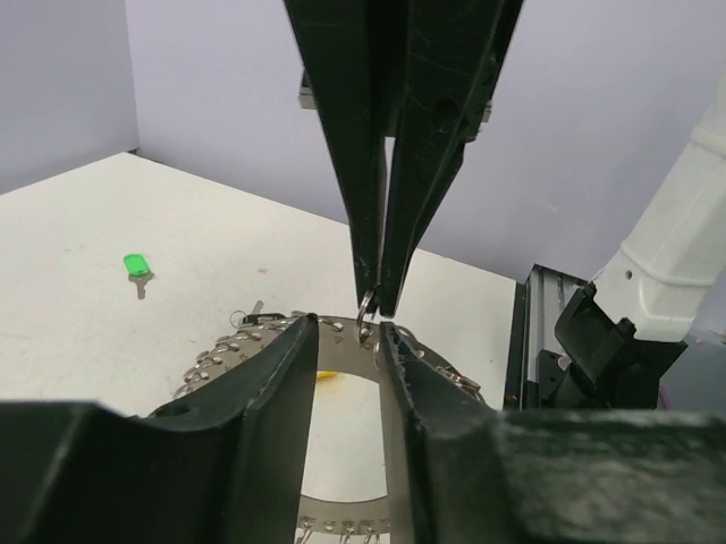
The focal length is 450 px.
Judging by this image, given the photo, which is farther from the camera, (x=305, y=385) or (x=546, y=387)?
(x=546, y=387)

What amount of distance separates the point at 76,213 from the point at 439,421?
0.668 meters

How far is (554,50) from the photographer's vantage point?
1.770 feet

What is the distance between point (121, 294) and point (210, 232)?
162 mm

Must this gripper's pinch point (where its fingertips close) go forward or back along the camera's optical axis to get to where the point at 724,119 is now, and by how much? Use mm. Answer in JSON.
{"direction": "forward", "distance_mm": 130}

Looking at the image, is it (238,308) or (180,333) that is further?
(238,308)

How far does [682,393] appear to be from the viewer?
0.518 m

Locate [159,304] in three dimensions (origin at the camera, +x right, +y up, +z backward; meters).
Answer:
(-0.220, -0.030, -0.485)

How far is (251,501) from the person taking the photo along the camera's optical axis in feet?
0.226

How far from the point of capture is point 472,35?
11.2 cm

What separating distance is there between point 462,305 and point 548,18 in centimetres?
36.1

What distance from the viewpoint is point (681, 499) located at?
0.030 metres

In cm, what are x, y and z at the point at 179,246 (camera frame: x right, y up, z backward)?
(-23.5, 4.0, -57.9)

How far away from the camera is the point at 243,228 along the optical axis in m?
0.640

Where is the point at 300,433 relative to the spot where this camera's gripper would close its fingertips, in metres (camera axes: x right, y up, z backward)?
(-0.010, -0.023, 0.036)

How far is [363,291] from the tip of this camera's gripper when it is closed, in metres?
0.022

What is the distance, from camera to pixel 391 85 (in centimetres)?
13.8

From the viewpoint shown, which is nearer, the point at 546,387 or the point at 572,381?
the point at 572,381

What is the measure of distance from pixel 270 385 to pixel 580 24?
60.1 centimetres

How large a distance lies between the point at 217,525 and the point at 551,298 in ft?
2.122

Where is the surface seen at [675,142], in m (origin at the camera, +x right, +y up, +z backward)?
(0.389, 0.167, -0.545)

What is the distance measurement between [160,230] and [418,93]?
1.819 ft

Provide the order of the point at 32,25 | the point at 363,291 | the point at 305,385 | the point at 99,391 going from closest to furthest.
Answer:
the point at 305,385 → the point at 363,291 → the point at 99,391 → the point at 32,25

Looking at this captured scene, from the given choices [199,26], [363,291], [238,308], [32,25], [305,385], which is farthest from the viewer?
[199,26]

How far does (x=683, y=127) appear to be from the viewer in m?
0.535

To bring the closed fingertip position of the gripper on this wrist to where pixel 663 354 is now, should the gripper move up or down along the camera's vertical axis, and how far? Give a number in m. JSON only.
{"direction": "down", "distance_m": 0.043}

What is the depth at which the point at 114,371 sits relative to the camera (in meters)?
0.402
